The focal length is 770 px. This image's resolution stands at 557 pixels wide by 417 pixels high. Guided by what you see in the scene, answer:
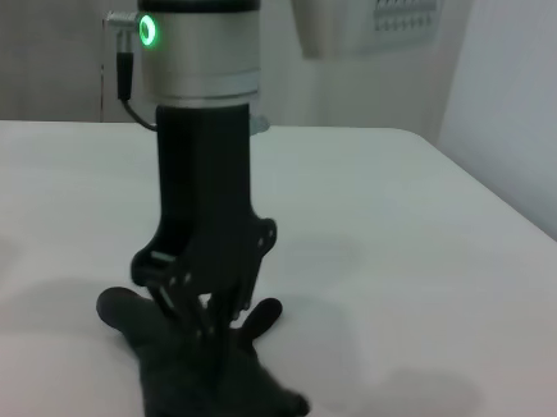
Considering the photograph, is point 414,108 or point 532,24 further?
point 414,108

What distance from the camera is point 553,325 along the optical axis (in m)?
0.553

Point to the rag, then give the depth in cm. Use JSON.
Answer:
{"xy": [219, 394], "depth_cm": 39.3}

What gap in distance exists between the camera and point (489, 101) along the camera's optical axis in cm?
81.8

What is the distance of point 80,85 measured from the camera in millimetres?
1600

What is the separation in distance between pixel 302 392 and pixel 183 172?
0.560 feet

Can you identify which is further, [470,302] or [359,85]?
[359,85]

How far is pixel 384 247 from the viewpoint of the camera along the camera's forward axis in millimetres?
617

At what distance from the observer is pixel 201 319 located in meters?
0.366

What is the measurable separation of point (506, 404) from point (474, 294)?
0.120 meters

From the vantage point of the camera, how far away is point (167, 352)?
1.366 feet

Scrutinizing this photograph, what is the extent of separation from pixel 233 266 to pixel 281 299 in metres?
0.171

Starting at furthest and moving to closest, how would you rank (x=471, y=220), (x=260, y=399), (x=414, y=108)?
(x=414, y=108) → (x=471, y=220) → (x=260, y=399)

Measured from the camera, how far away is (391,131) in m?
0.875

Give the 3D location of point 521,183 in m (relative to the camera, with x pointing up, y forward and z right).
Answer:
(0.025, 0.768, 0.238)

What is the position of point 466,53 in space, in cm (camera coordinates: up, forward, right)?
(17.2, 85.5, 20.7)

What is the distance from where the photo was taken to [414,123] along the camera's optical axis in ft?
3.441

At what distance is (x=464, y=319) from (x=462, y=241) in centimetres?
12.2
